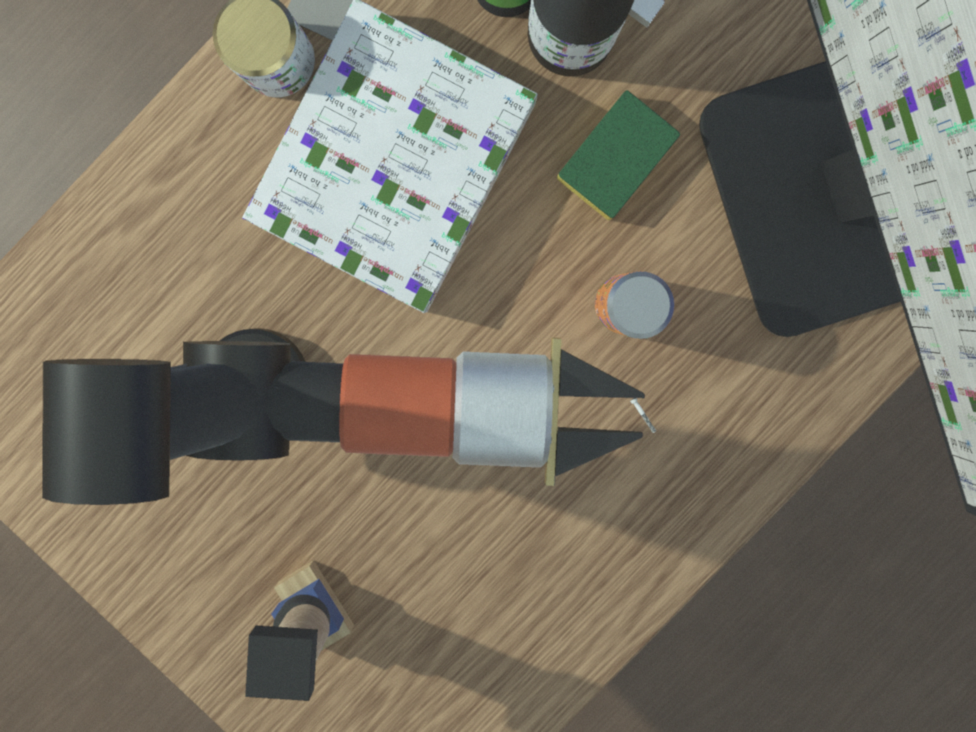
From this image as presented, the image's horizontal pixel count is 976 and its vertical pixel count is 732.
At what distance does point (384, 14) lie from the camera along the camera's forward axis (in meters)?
1.134

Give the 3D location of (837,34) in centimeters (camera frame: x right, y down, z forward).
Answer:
(25.5, -24.2, 99.6)

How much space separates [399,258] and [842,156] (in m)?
0.374

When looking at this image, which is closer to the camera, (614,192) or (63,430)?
(63,430)

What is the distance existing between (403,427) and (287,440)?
3.25 inches

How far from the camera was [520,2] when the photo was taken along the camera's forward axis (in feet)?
3.759

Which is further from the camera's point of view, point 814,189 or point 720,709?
point 720,709

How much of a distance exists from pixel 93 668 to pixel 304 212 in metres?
1.033

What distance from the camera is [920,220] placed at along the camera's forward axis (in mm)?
948

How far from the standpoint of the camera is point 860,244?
47.03 inches

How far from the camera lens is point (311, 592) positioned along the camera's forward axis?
1.151 meters

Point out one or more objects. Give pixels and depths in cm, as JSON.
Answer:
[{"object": "box", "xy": [390, 155], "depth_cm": 114.0}, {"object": "block", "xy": [645, 10], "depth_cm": 117.3}]

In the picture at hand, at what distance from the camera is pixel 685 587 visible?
48.06 inches

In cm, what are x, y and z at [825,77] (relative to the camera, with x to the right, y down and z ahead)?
(29.3, -25.0, 118.7)

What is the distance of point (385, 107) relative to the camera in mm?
1138

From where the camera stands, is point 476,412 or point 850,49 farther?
point 850,49

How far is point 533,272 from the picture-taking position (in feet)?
3.958

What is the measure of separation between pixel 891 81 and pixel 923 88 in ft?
0.190
